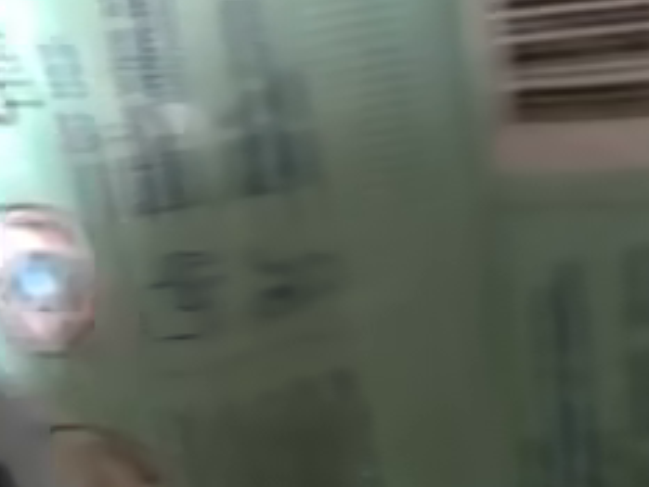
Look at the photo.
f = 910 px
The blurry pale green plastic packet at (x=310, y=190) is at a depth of 0.080 meters.
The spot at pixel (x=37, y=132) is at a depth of 0.082 meters.
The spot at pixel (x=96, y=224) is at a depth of 0.084 meters.
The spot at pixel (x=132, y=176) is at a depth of 0.081 meters.
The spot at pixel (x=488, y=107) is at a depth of 0.076 meters.
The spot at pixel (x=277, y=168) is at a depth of 0.080 meters.
